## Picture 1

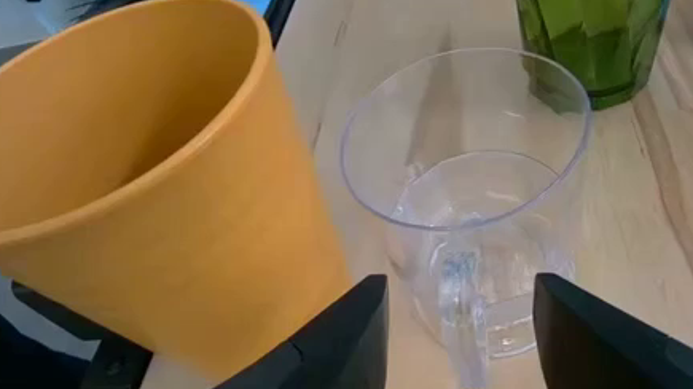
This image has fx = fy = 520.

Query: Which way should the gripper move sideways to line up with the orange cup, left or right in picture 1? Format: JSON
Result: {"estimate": "left"}
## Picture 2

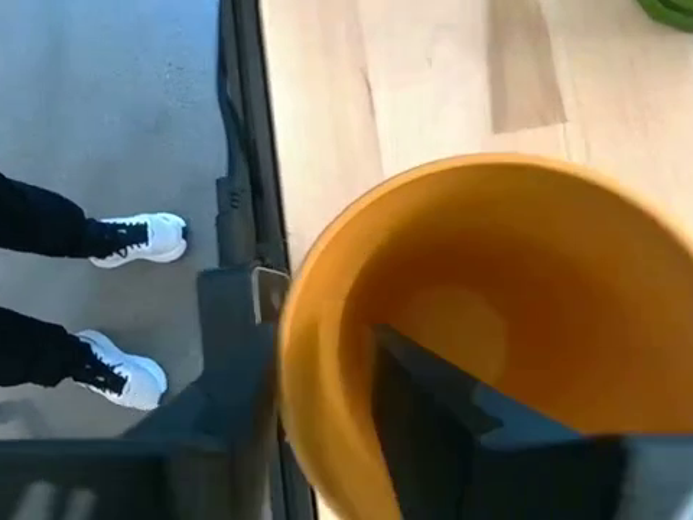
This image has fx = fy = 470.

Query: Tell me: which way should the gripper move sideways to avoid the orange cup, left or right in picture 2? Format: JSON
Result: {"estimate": "left"}
